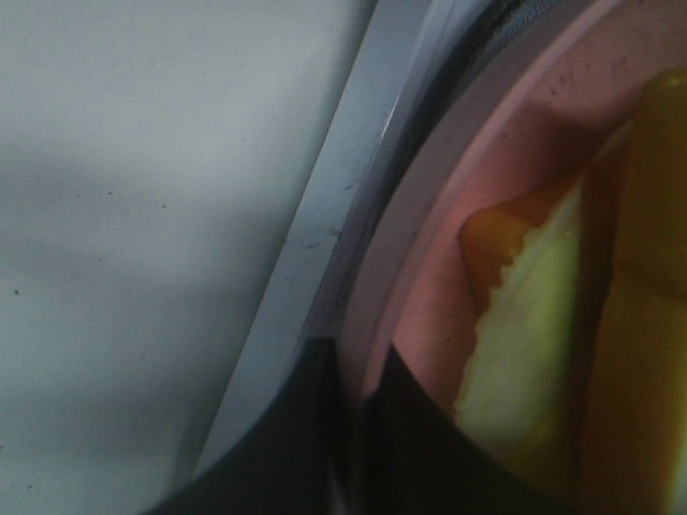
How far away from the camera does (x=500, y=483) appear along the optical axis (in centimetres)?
6.6

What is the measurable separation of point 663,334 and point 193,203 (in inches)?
5.66

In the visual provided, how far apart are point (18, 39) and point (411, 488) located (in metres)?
0.15

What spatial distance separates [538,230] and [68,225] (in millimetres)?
135

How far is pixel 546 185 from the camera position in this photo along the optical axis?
0.386 feet

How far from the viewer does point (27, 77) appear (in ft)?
0.49

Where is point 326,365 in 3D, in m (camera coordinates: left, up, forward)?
(0.003, -0.024, 0.101)

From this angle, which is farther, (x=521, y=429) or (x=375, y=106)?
(x=375, y=106)

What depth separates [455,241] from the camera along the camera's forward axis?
0.12 m

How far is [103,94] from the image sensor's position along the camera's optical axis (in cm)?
16.1

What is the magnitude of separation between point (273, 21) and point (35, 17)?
72 mm

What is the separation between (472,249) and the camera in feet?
0.38

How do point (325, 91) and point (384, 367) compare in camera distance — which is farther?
point (325, 91)

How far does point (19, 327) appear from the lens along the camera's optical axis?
16.5 centimetres

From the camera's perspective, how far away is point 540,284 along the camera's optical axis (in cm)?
11.0

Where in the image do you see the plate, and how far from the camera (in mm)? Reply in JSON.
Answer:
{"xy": [429, 235], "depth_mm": 85}

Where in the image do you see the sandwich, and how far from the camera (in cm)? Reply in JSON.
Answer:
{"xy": [537, 354], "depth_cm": 11.5}

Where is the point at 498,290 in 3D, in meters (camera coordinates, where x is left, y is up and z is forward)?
(-0.031, -0.011, 0.108)
